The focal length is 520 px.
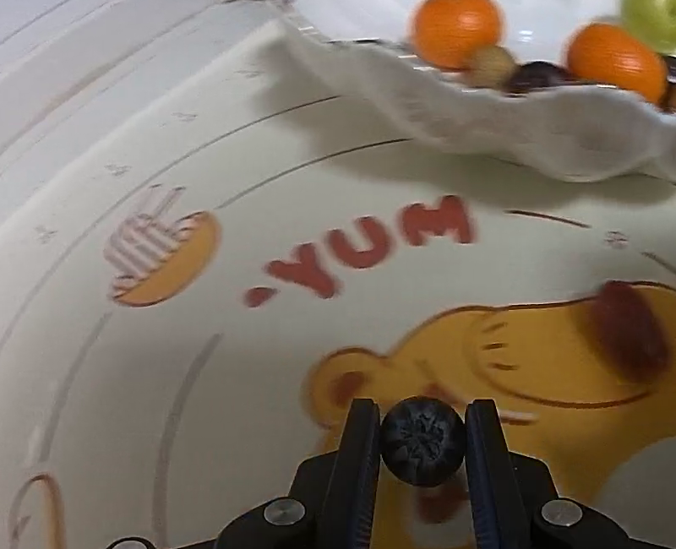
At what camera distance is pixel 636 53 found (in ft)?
0.585

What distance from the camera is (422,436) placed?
11.2 cm

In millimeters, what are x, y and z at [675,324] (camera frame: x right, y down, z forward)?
(111, 17, 146)

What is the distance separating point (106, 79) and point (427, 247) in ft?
0.923

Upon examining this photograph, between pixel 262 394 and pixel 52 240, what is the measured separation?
14.3cm

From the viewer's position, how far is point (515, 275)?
17.0 centimetres

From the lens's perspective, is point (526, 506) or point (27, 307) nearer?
point (526, 506)

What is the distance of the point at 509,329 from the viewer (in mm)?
157

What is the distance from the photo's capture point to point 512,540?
0.068 metres

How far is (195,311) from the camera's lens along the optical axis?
0.182 meters

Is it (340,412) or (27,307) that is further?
(27,307)

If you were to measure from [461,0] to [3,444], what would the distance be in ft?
0.910

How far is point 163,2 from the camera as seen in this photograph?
0.354 m

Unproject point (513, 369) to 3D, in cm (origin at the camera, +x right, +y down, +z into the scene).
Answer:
(5.2, 2.9, 14.8)

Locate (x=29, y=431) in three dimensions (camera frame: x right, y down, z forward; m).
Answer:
(-0.115, 0.055, 0.160)

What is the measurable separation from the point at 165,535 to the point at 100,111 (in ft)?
0.868

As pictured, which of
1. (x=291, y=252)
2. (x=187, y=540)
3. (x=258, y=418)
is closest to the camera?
(x=187, y=540)

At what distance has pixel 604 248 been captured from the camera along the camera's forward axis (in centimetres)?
17.2

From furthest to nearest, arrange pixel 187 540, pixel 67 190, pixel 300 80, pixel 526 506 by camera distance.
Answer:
pixel 300 80
pixel 67 190
pixel 187 540
pixel 526 506

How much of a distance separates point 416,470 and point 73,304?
0.512ft

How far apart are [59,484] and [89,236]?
11.4 cm

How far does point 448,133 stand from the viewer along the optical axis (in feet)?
0.536

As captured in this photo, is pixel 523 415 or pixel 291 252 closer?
pixel 523 415
